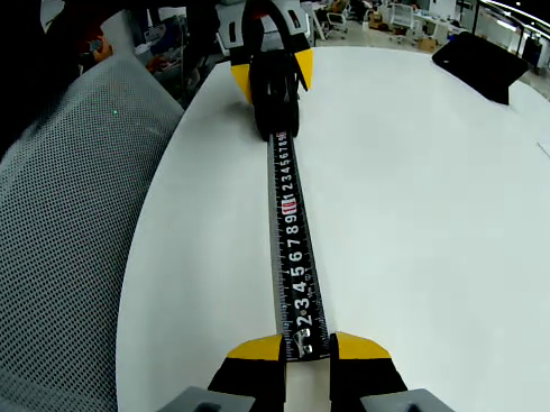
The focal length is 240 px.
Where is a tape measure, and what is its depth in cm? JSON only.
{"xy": [304, 331], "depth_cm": 11.6}
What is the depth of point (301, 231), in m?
0.16
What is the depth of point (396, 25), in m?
2.88
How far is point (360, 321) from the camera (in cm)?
13.0
